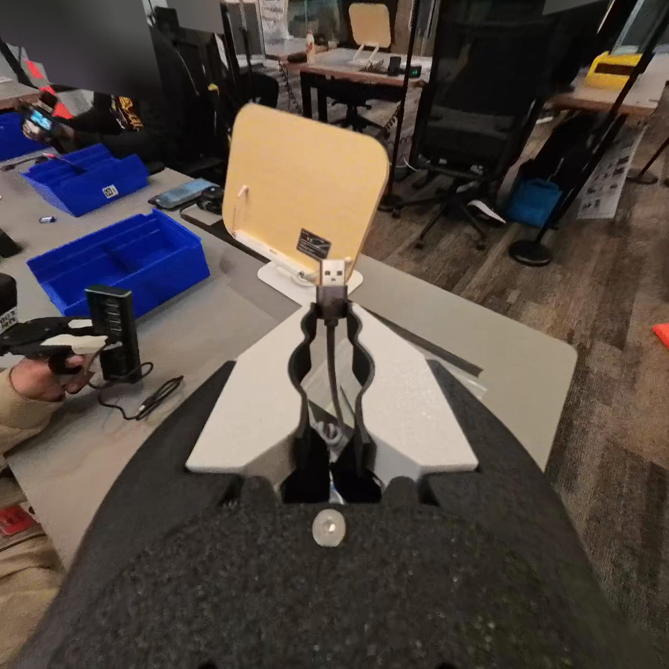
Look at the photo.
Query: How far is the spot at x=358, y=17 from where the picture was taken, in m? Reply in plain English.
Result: Relative to the camera, the spot at x=358, y=17 sits at a depth of 2.072 meters.
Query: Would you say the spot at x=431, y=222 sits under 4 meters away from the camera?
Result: yes
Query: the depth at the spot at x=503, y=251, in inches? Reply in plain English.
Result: From where the picture was taken, the spot at x=503, y=251 is about 70.3 inches away.
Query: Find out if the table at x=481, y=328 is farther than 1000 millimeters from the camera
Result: no
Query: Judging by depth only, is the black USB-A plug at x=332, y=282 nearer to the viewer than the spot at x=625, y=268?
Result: yes
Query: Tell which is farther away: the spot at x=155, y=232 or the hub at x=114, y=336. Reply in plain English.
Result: Of the spot at x=155, y=232 and the hub at x=114, y=336, the camera is farther from the spot at x=155, y=232.
